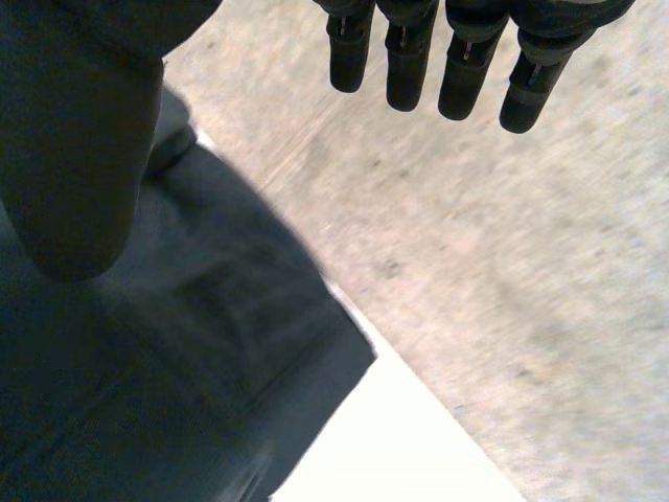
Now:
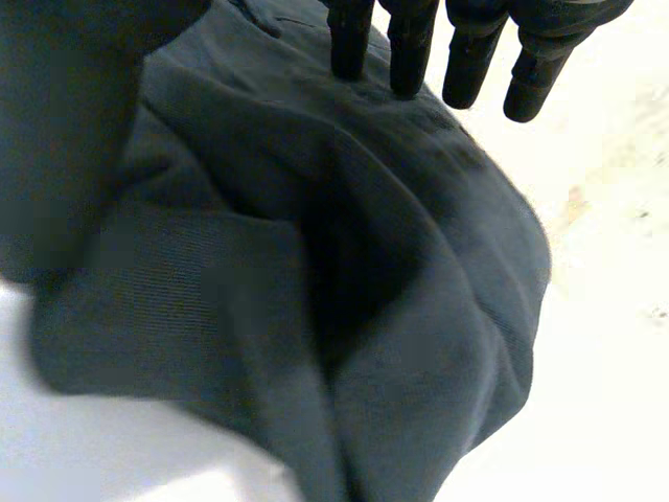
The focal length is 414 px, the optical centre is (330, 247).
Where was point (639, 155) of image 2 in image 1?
[370, 100]
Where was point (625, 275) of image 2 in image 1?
[363, 229]
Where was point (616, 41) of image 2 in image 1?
out of view
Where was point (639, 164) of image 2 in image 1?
[370, 111]
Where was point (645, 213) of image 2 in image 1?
[377, 163]
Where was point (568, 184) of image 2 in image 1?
[309, 133]
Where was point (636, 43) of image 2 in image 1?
out of view
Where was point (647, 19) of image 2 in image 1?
out of view
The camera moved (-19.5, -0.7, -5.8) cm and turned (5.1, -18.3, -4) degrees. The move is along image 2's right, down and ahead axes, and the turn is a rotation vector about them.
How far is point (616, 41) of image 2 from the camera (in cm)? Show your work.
Same point in image 1: out of view, so can't triangulate
Depth ≈ 58.7 cm
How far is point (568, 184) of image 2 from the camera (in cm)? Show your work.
Same point in image 1: (309, 133)
Lens distortion: small
With the camera's turn undone = (309, 133) rotated by (-5.1, 18.3, 4) degrees = (450, 172)
Disparity in x = 450 - 568 = -118 px
Pixels from centre = 450 - 330 = 120 px
Depth = (focal length × move right - pixels from centre × move ahead) / disparity = (414 × (-19.5) - 120 × (-5.8)) / (-118) = (-8073 - (-696)) / (-118) = -7377 / (-118) = 62.5 cm
